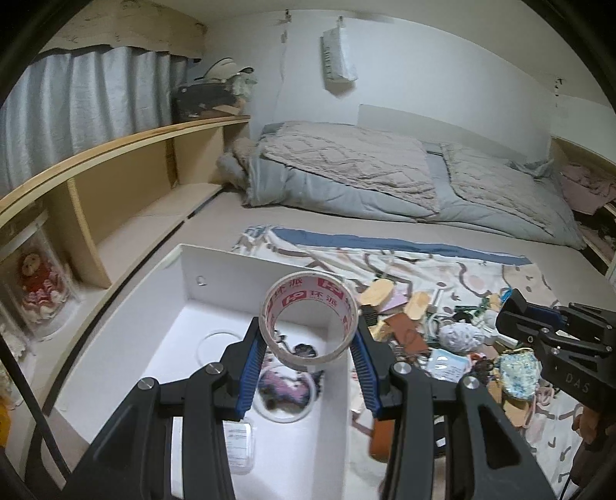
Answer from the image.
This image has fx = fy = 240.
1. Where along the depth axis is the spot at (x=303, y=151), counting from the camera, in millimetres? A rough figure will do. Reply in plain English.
The depth is 770 mm.
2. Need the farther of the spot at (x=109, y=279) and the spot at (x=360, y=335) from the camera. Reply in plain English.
It's the spot at (x=109, y=279).
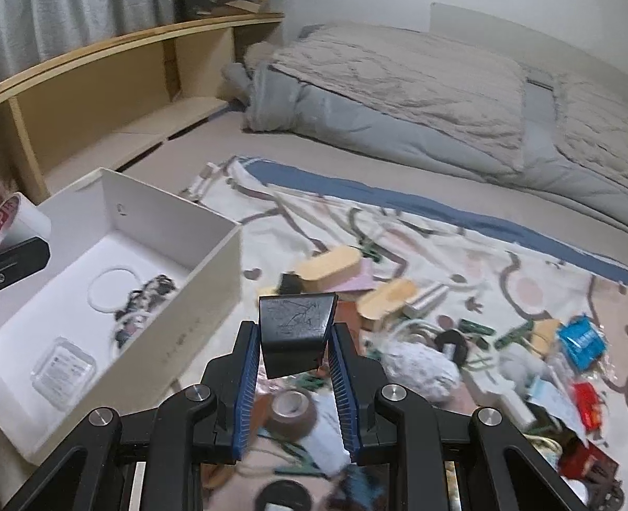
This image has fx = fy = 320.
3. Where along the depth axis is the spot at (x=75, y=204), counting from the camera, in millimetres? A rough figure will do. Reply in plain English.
The depth is 360 mm.
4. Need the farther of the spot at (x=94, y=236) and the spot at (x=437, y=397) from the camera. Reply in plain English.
It's the spot at (x=94, y=236).
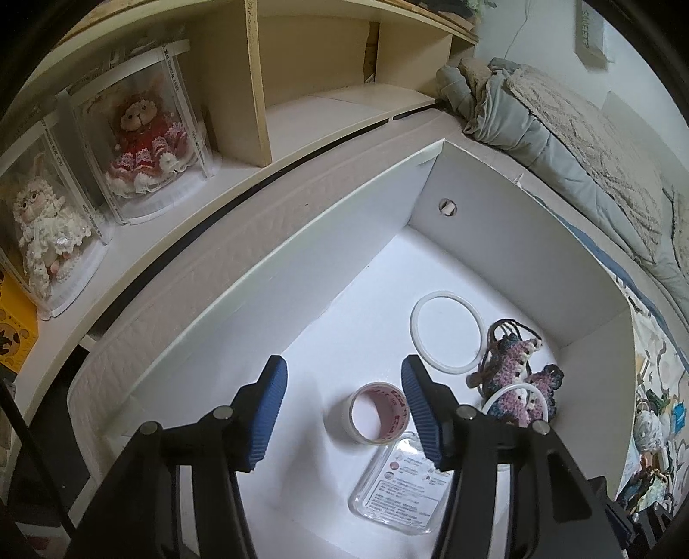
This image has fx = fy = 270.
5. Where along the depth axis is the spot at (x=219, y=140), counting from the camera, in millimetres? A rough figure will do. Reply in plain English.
The depth is 330 mm.
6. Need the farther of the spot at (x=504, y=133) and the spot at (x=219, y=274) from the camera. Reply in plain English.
It's the spot at (x=504, y=133).
